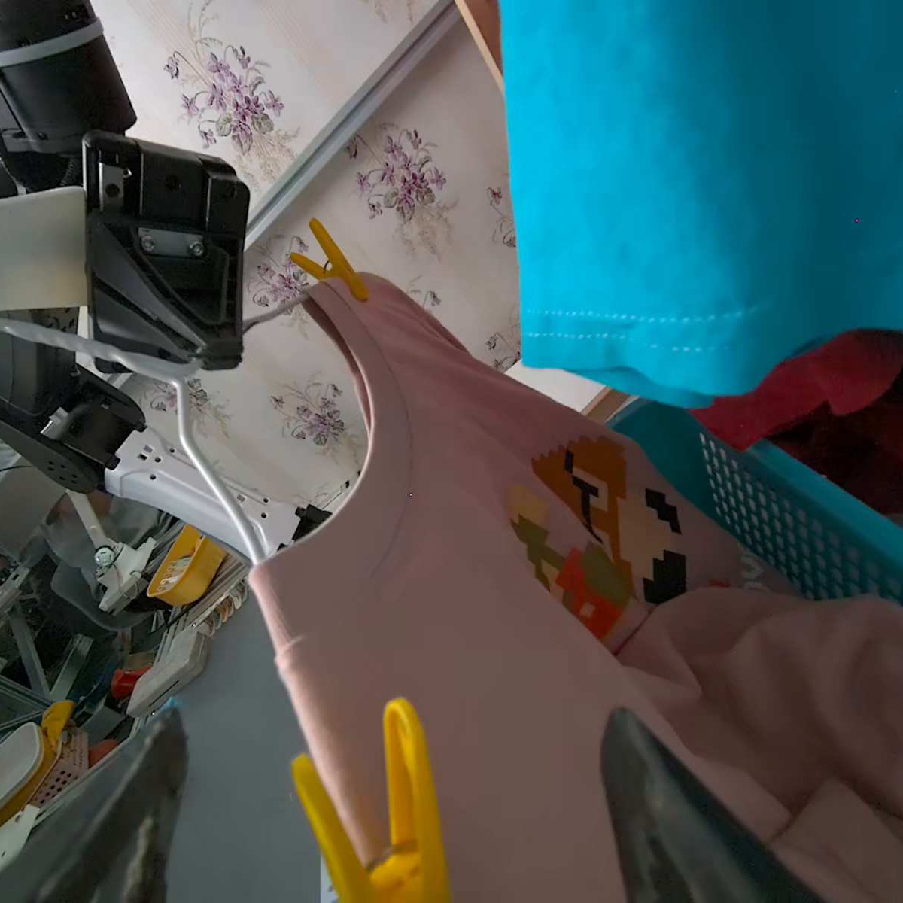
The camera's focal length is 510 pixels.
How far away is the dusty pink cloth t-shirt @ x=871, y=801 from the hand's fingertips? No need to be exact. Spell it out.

twenty-four centimetres

